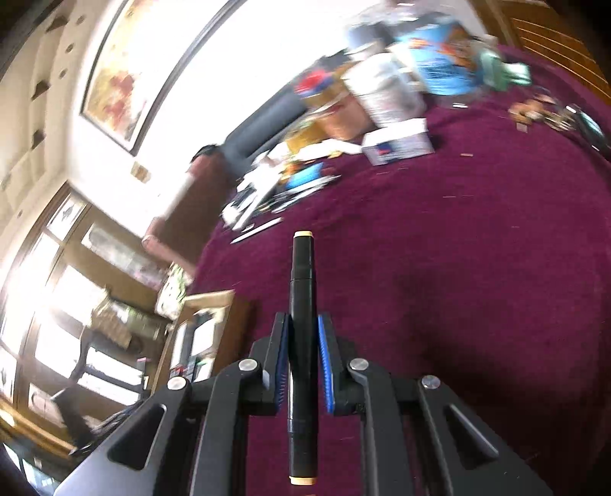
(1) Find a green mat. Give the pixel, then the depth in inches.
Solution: not visible
(2) quick q: the small white box under 20 inches from the cam? (Y/N)
Solution: Y
